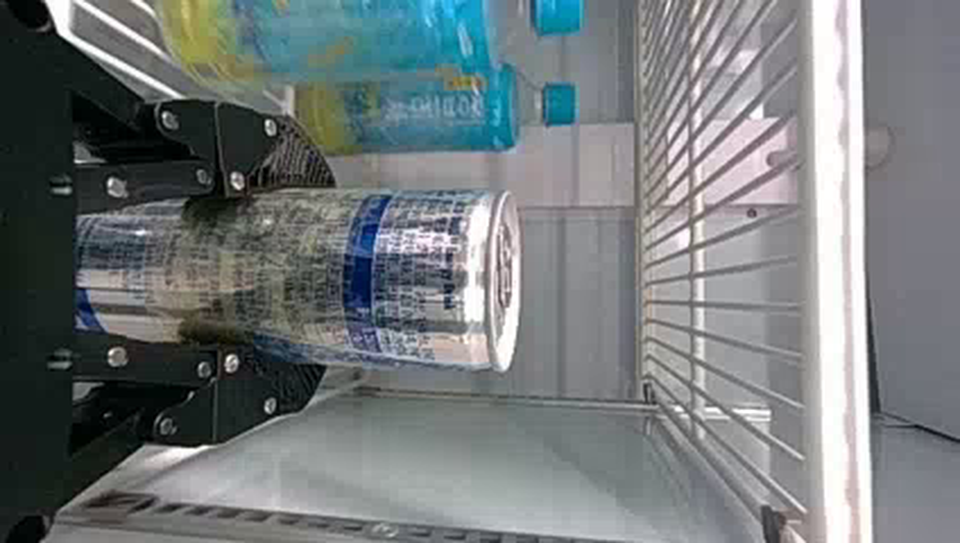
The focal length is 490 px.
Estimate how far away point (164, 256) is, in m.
0.141
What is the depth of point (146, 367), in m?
0.108
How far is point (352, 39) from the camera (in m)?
0.230
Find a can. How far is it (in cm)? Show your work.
Position in the image: (340, 277)
Edges: (297, 191), (297, 360)
Span in the image = 360 - 191 = 169 px
Real span ~ 5.0 cm
Distance from the camera = focal length * real span / span in the image = 490 * 5.0 / 169 = 14.5 cm
